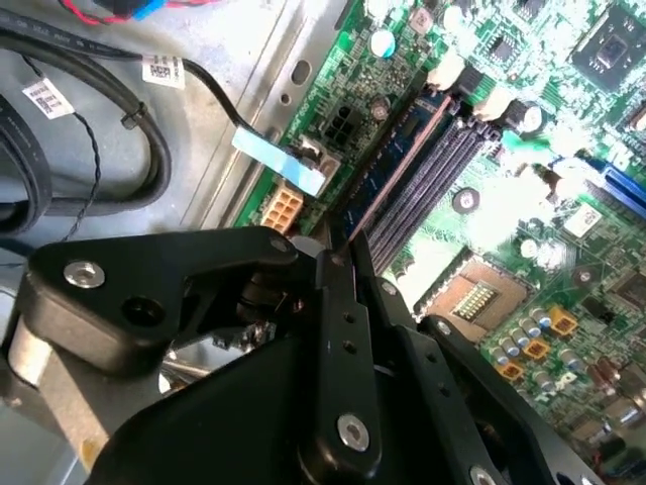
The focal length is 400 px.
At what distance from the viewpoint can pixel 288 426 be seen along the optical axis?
0.066 metres

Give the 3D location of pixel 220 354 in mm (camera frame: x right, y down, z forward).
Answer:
(-57, 63, 222)

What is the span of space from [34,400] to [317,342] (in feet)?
0.174

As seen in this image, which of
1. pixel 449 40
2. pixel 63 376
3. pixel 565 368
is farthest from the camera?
pixel 565 368

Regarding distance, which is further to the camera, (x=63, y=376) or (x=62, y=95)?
(x=62, y=95)

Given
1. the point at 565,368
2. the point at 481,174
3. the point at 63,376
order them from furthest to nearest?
1. the point at 565,368
2. the point at 481,174
3. the point at 63,376

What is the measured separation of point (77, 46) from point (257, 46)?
0.061m

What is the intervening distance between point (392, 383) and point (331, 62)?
0.362ft

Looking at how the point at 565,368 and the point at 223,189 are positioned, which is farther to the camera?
the point at 565,368

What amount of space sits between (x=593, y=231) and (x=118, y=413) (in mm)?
194

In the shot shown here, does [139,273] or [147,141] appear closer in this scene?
[139,273]

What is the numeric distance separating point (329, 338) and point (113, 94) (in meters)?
0.124

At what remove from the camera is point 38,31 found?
12.3 cm

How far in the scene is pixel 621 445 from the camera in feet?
0.715

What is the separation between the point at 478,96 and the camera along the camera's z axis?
0.140 metres

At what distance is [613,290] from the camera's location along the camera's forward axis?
0.632 ft

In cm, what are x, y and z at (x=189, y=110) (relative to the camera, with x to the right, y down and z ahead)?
(-5.4, -5.4, 16.2)

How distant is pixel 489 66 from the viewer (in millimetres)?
143

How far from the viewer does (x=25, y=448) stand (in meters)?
0.164

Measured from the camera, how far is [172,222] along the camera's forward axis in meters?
0.187

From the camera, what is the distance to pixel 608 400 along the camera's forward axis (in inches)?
9.02

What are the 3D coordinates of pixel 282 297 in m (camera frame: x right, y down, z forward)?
(-0.011, 0.015, 0.110)

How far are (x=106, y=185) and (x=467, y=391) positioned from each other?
16.5 cm
